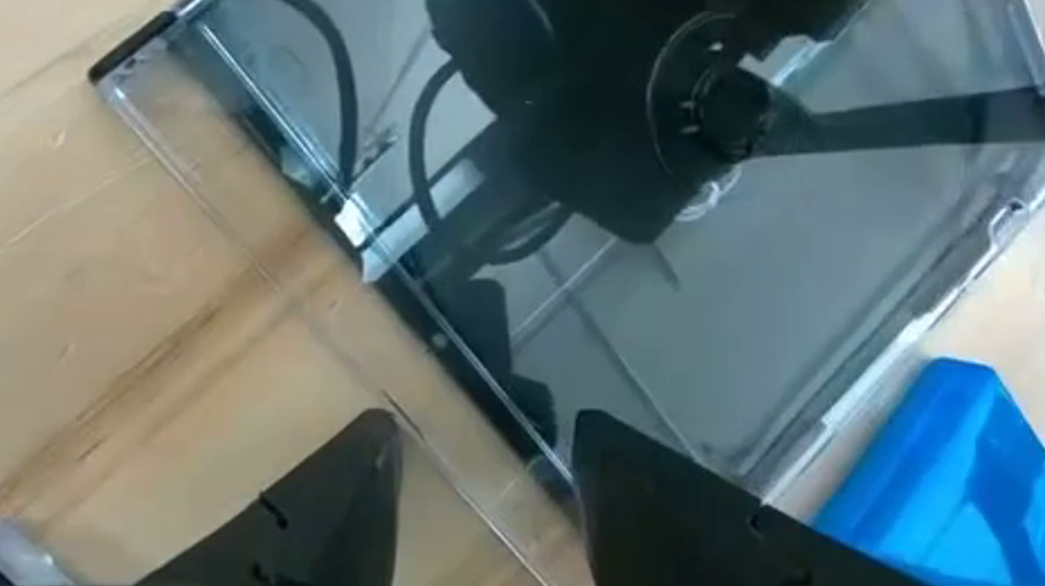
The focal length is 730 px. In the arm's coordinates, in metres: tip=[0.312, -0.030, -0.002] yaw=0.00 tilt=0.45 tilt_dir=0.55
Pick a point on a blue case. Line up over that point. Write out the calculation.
Blue case: at (953, 506)
Spot straight below the gripper: (491, 440)
Error right in the picture ≈ 0.087 m
Error up in the picture ≈ -0.018 m
Picture right, in the arm's axes = (cos(yaw), sin(yaw)) = (cos(0.00), sin(0.00)) = (1.000, 0.000)
Picture up, in the arm's axes = (-sin(yaw), cos(yaw)) = (0.000, 1.000)
Move = error right * picture right + error up * picture up = 0.087 * (1.000, 0.000) + (-0.018) * (0.000, 1.000) = (0.087, -0.018) m
Target = tip + move = (0.312, -0.030) + (0.087, -0.018) = (0.399, -0.048) m
Distance to move = sqrt(0.087^2 + (-0.018)^2) = 0.089 m
Already lined up (within 0.02 m)? 0.089 >= 0.02, so no
